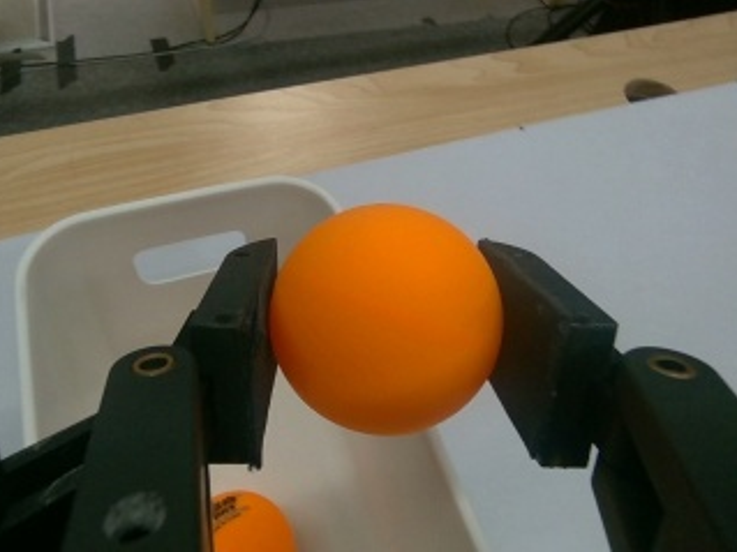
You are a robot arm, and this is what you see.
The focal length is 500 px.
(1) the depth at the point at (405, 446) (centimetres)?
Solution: 15
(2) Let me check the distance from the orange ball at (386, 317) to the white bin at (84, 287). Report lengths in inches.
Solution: 5
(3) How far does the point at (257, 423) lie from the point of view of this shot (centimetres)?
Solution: 8
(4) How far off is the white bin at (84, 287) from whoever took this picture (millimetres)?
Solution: 166
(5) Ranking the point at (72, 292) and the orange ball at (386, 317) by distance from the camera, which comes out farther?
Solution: point at (72, 292)
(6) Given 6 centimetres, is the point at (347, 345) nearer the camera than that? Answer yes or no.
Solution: no
